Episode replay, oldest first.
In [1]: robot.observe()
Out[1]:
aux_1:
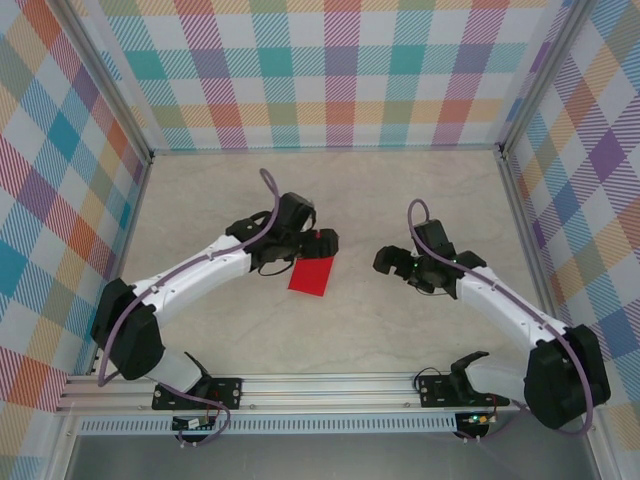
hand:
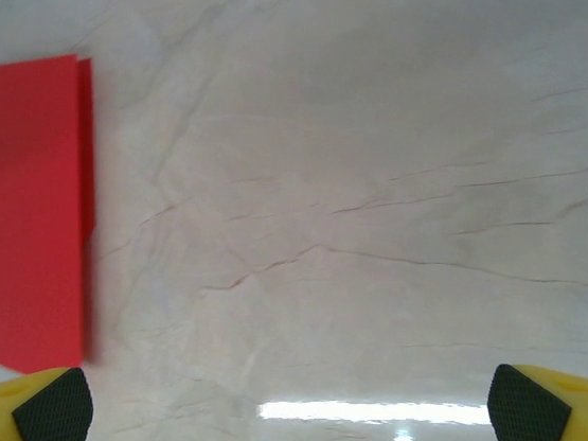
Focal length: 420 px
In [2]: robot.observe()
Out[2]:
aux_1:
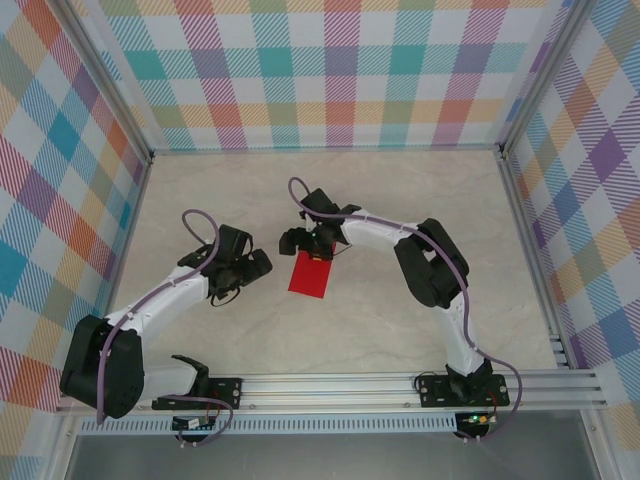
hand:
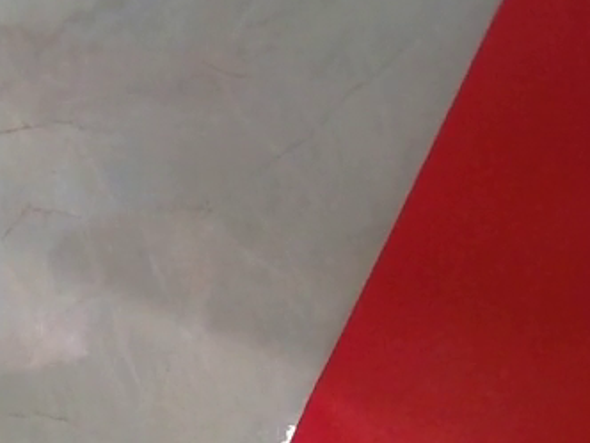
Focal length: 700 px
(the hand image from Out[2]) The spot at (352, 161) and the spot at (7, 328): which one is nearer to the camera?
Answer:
Should be the spot at (352, 161).
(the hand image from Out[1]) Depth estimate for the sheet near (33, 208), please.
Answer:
Approximately 250 mm.
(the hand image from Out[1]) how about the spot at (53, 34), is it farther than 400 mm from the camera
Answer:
No.
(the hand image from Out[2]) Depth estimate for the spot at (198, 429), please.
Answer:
About 115 mm from the camera.
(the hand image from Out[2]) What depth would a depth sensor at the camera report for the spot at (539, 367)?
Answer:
Depth: 90 mm.
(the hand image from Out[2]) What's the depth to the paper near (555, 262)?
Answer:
Its depth is about 87 mm.
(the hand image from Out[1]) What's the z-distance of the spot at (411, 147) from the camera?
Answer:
About 164 mm.
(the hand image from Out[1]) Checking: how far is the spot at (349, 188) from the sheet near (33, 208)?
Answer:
About 198 mm apart.
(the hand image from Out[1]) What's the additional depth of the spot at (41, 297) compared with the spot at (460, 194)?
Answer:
94 mm, approximately.
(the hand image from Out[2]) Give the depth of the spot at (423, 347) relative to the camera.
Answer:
Maybe 96 mm.
